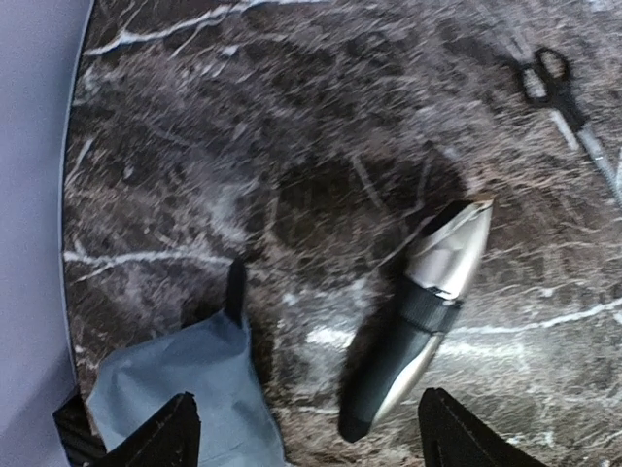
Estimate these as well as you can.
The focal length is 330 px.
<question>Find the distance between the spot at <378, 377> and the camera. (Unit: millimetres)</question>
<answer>172 mm</answer>
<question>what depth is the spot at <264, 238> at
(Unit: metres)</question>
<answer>0.202 m</answer>
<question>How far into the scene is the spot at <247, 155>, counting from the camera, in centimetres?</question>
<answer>19.6 cm</answer>
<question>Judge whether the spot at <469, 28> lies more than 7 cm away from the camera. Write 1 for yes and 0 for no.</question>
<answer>1</answer>
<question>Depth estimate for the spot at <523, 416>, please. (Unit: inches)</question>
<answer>8.0 in</answer>
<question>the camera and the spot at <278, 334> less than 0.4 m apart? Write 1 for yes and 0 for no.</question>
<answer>1</answer>
